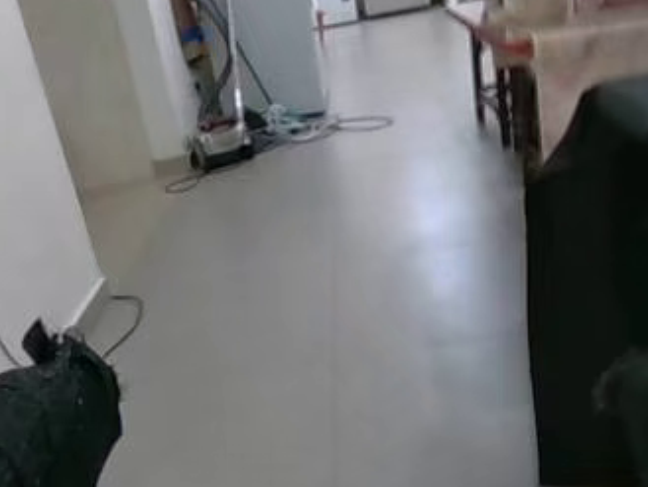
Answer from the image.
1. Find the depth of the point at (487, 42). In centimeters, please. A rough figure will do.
121 cm
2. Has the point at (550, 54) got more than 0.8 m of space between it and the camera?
yes
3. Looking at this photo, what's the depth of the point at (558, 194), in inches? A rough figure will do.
33 in
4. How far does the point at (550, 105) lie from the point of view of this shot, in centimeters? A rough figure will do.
106 cm
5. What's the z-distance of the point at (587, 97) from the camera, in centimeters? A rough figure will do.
78 cm
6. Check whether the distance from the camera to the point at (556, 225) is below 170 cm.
yes
